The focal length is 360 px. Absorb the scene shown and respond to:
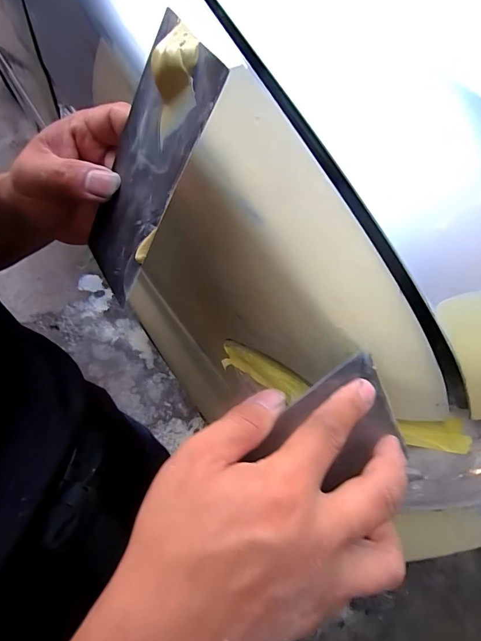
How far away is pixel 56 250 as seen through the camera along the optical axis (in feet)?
5.93

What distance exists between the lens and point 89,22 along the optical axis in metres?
0.26

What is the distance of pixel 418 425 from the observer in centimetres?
25.4

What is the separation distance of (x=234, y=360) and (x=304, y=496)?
0.627 feet

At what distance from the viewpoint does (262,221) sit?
0.23 m

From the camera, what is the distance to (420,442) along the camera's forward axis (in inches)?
10.15

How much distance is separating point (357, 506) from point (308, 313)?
11.1 cm

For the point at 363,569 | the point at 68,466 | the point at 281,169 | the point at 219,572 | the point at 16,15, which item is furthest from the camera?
the point at 16,15

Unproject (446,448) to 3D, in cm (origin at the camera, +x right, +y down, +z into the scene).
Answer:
(14.8, 9.2, 26.1)

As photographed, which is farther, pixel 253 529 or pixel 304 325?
pixel 304 325

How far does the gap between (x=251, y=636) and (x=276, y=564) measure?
0.03 m

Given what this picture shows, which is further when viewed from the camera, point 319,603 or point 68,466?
point 68,466

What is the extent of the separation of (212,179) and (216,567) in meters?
0.21

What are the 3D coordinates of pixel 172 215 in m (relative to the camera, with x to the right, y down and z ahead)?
(-0.051, -0.079, 0.273)

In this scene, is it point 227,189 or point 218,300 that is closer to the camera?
point 227,189

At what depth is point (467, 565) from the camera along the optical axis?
1052mm

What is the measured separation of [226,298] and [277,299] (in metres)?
0.06

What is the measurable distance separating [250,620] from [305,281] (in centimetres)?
16.8

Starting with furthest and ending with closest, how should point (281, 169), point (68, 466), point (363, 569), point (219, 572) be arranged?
point (68, 466), point (281, 169), point (363, 569), point (219, 572)

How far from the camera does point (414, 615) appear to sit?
100.5cm

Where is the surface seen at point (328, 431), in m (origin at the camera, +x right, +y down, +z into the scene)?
(0.043, 0.054, 0.175)

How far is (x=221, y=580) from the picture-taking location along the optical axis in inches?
5.41

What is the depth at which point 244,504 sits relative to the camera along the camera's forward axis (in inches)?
5.80
